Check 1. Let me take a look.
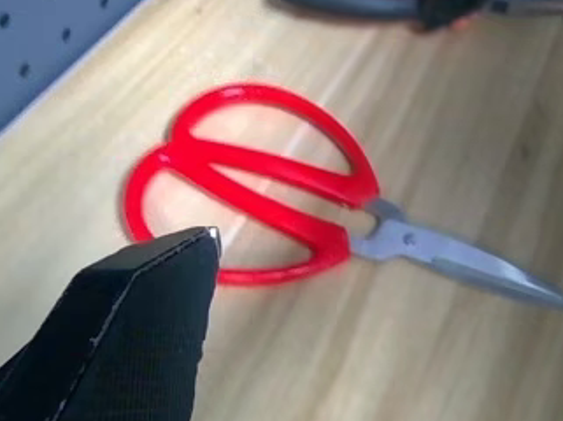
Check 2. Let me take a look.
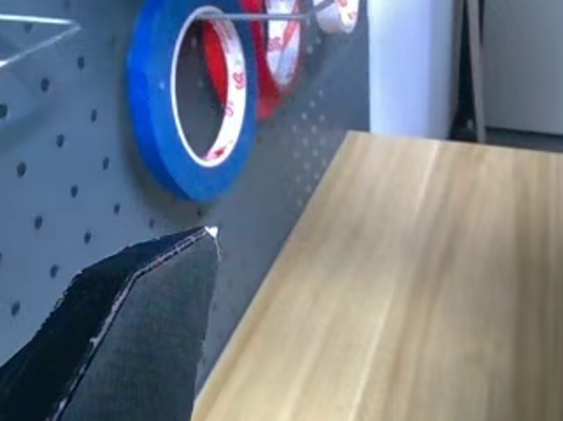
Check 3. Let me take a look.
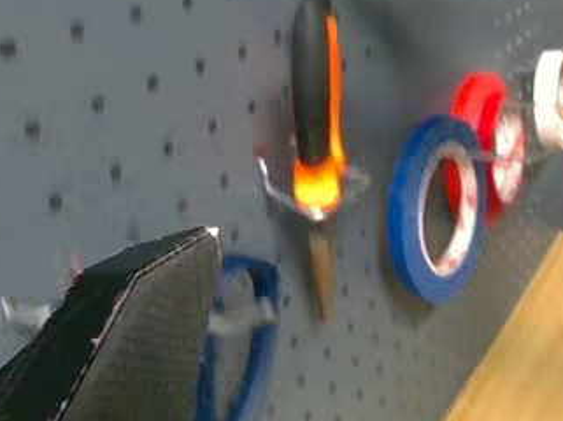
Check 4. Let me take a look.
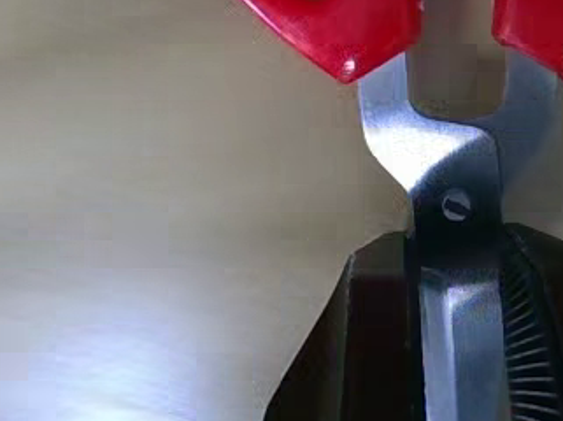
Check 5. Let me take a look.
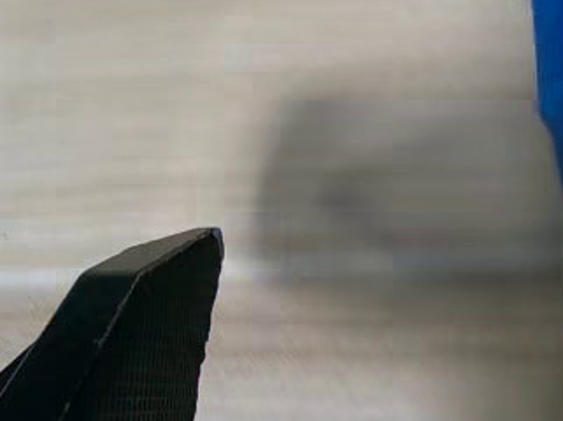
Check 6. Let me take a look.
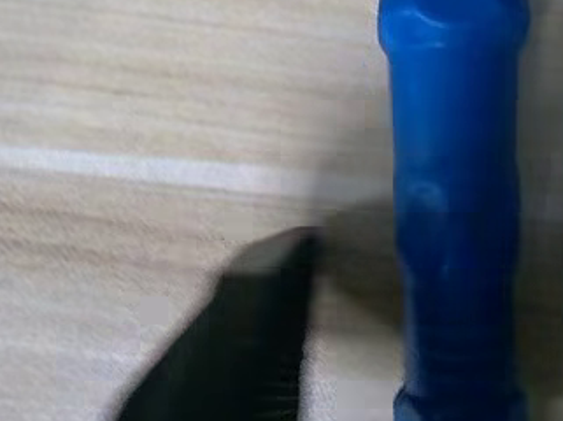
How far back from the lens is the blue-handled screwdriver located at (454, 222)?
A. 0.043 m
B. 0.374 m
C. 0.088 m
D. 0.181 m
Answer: C
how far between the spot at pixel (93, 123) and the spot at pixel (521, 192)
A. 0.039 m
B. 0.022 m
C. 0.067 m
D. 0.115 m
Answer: C
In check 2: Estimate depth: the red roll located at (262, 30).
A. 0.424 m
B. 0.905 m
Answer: A
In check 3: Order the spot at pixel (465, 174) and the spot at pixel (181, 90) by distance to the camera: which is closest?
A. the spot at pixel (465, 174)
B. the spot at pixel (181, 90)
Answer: B
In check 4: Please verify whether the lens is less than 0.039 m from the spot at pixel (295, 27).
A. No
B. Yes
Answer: A
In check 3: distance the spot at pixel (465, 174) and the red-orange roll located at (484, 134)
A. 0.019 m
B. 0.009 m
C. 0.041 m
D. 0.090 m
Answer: C
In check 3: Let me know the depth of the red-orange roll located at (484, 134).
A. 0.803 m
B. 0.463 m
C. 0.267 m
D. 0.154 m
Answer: B
